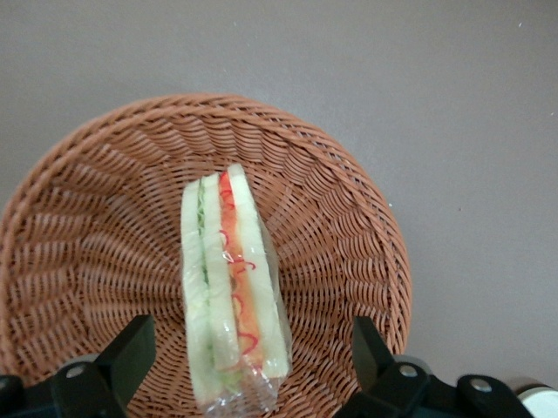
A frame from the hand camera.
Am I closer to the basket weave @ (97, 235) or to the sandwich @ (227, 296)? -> The sandwich
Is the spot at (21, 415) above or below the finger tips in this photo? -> Below
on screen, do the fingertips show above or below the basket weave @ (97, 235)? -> Below
